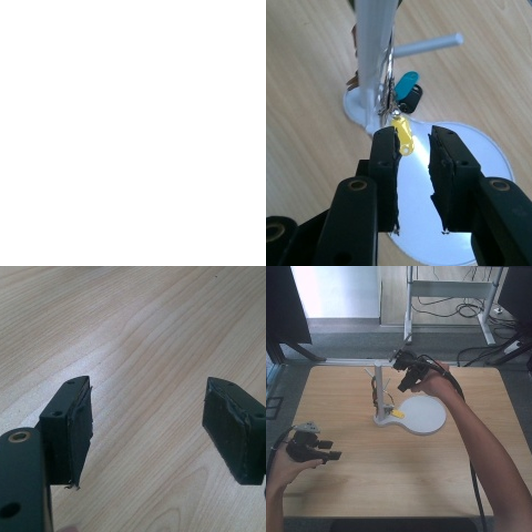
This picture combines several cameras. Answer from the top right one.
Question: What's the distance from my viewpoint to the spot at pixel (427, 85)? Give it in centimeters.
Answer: about 31.4 cm

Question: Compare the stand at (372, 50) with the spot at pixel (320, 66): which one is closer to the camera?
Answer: the stand at (372, 50)

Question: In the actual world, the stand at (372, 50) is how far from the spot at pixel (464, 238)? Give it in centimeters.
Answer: about 23.7 cm

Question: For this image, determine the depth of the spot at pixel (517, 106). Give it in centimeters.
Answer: about 32.7 cm

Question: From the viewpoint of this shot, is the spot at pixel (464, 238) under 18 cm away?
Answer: no

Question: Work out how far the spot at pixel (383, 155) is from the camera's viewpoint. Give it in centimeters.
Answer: about 8.5 cm

